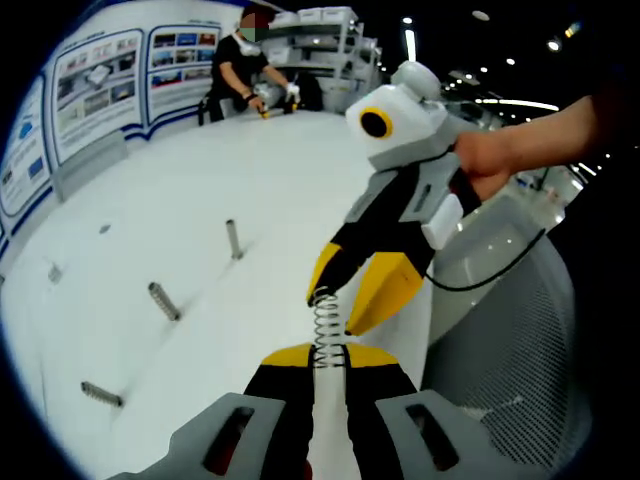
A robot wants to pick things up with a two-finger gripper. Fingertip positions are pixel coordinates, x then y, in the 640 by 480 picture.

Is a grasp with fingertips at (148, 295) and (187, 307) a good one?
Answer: Yes

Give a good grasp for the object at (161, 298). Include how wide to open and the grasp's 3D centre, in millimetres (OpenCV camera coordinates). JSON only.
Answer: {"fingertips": [[165, 315], [166, 292]], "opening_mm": 29, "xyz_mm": [-166, 62, 172]}

